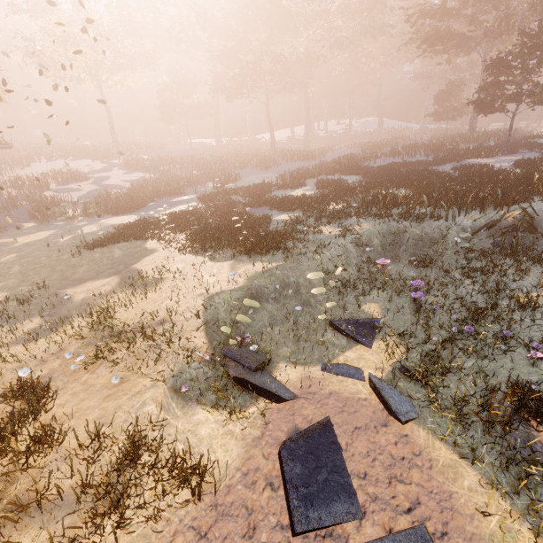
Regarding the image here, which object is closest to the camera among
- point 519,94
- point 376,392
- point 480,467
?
point 480,467

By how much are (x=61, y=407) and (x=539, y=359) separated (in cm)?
1110

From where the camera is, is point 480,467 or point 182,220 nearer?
point 480,467

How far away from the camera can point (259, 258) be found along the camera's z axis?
1108cm

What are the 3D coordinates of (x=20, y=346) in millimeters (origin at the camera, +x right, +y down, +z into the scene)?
(-7674, 2299, 8699)

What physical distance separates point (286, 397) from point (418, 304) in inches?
192

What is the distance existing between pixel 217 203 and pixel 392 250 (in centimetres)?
1475

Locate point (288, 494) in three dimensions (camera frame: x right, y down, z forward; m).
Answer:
(0.27, 3.58, 4.56)

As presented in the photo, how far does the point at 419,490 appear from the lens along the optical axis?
4473 mm

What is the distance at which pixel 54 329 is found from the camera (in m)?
9.17

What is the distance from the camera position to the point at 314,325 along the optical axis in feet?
28.1

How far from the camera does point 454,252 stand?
1053 centimetres

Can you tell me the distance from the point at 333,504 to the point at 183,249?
37.4 feet

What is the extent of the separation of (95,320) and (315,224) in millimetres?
10040

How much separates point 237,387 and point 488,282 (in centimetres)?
859

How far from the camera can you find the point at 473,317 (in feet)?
24.9

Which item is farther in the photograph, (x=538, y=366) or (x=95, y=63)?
(x=95, y=63)

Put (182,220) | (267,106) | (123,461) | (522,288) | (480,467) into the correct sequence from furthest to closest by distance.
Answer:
(267,106), (182,220), (522,288), (123,461), (480,467)

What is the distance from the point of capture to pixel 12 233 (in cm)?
2086

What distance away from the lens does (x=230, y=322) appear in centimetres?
855

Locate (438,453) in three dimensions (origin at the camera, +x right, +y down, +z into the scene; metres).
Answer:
(2.90, 3.15, 4.91)

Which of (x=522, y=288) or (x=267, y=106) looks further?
(x=267, y=106)

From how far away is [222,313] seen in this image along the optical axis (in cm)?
848
